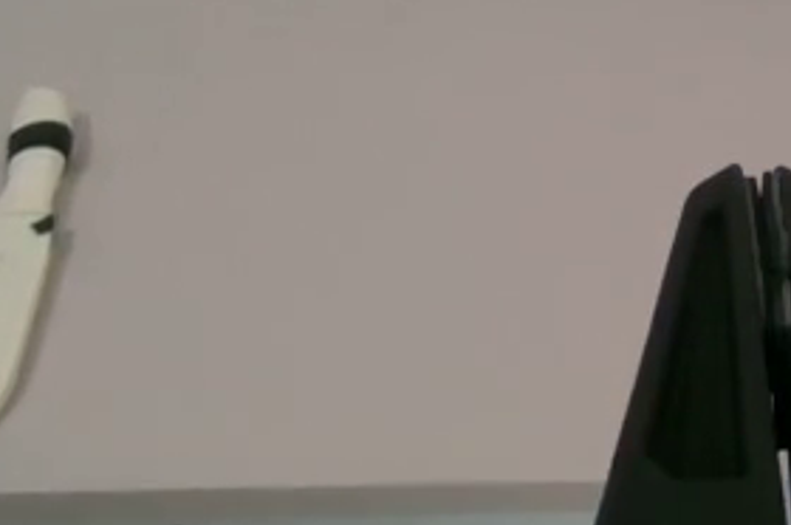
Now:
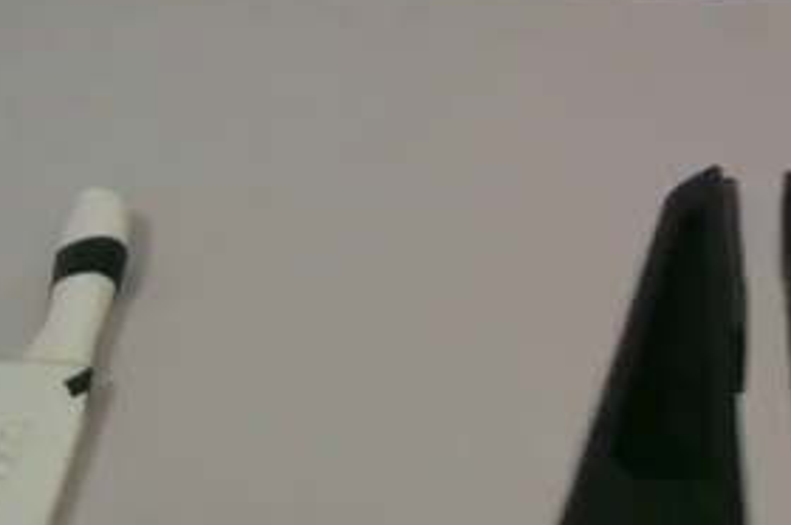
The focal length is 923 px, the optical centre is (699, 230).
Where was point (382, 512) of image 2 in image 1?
[315, 298]
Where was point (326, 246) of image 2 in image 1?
[251, 122]
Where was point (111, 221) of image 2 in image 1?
[56, 110]
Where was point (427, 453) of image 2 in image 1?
[350, 257]
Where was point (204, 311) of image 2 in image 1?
[148, 173]
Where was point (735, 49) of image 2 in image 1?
out of view
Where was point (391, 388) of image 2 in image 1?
[316, 216]
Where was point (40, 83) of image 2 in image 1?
out of view
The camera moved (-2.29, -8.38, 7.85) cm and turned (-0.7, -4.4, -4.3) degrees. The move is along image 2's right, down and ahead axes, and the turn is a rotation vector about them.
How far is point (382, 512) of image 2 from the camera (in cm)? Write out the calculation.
Same point in image 1: (315, 298)
Lens distortion: small
Corrected for the turn = (315, 298) rotated by (0.7, 4.4, 4.3) degrees = (392, 259)
Parallax in y = 259 - 512 = -253 px
Pixels from centre = 259 - 230 = 29 px
Depth = (focal length * move down - pixels from centre * move ahead) / parallax = (923 * (-8.38) - 29 * 7.85) / (-253) = (-7734.74 - 227.65) / (-253) = -7962.39 / (-253) = 31.5 cm
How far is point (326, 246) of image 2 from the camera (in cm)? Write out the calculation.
Same point in image 1: (251, 122)
Lens distortion: small
Corrected for the turn = (251, 122) rotated by (0.7, 4.4, 4.3) degrees = (344, 85)
Parallax in y = 85 - 246 = -161 px
Pixels from centre = 85 - 230 = -145 px
Depth = (focal length * move down - pixels from centre * move ahead) / parallax = (923 * (-8.38) - (-145) * 7.85) / (-161) = (-7734.74 - (-1138.25)) / (-161) = -6596.49 / (-161) = 41.0 cm
